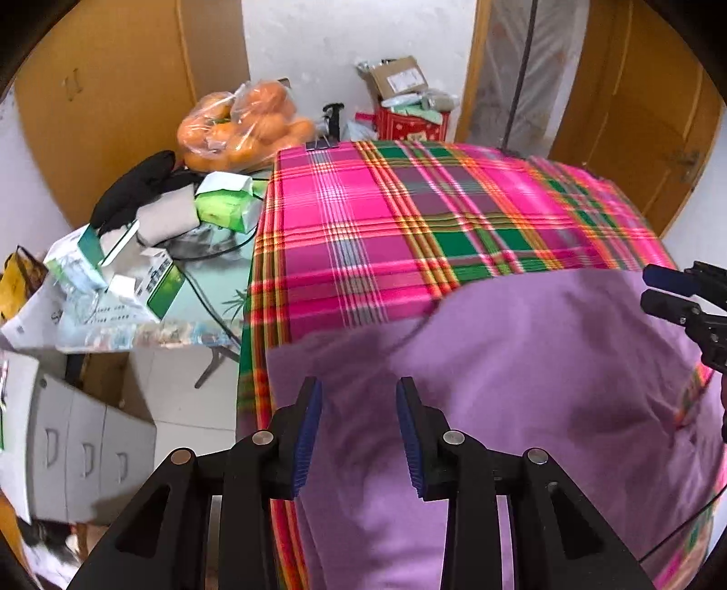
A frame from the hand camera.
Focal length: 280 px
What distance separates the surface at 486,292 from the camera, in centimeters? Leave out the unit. 20.1
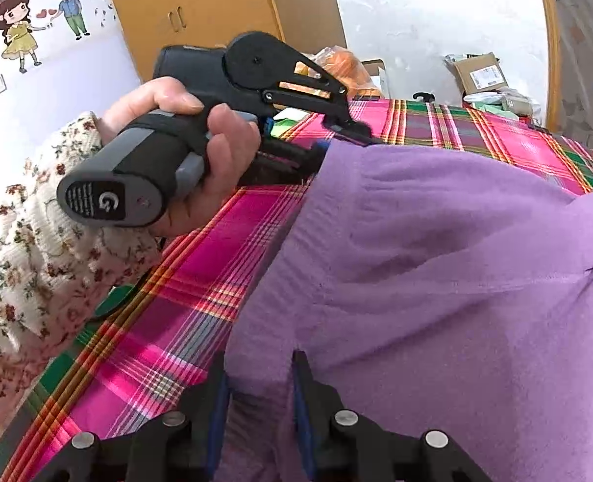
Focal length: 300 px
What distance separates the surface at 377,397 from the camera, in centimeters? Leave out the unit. 11.1
